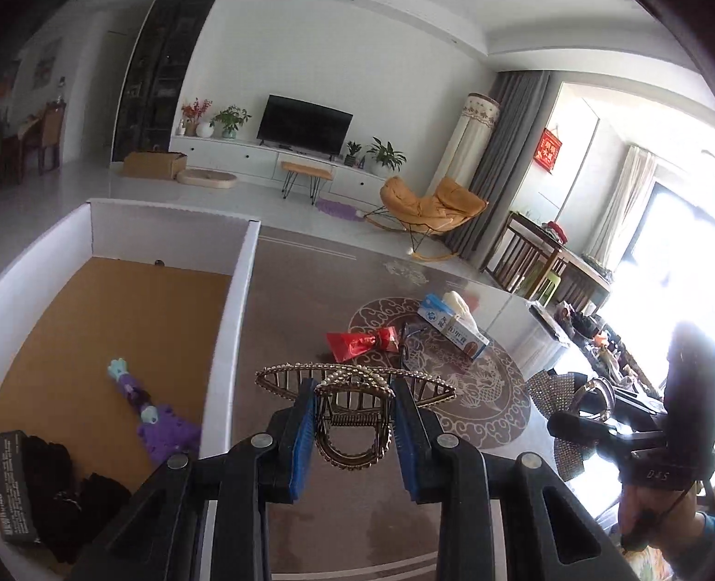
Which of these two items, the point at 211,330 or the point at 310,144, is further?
the point at 310,144

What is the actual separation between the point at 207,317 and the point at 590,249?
3.87 m

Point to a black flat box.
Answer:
(12, 484)

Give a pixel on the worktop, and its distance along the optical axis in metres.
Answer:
(340, 511), 0.196 metres

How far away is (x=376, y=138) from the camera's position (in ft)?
9.00

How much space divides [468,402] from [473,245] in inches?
105.58

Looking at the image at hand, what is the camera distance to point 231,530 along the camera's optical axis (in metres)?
0.04

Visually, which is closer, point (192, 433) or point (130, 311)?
point (192, 433)

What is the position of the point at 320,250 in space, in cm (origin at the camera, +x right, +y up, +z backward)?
(-8.1, 8.9, -61.6)

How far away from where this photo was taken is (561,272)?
111.31 inches

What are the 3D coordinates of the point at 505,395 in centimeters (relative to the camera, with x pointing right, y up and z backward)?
(25.5, -17.4, -41.4)

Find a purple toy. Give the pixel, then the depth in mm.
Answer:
(151, 419), 183 mm

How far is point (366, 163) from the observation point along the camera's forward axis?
2.88 meters

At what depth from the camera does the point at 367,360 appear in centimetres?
37.7

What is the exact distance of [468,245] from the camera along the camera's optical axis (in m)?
2.78

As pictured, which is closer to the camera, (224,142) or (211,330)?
(211,330)

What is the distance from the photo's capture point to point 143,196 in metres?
1.76

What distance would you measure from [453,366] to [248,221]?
39.1 cm

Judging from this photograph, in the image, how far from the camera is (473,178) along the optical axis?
272.4 cm

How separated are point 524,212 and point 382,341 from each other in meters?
2.76
